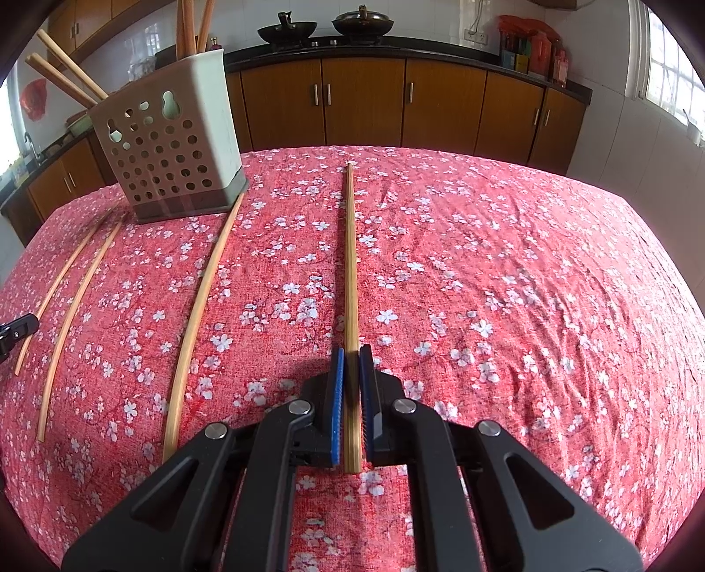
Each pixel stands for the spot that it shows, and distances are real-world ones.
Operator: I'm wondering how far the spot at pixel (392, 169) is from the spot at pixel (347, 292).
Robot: 176 mm
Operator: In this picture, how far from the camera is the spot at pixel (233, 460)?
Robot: 58 mm
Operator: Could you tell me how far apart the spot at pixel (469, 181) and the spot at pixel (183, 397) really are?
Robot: 313 mm
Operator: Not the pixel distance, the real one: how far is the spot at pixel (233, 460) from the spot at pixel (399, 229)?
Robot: 184 mm
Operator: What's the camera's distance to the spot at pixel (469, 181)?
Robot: 261 mm
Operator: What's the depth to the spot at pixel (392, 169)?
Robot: 269 mm
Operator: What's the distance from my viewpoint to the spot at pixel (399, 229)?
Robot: 202 mm
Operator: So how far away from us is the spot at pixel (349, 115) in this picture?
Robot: 1127 mm
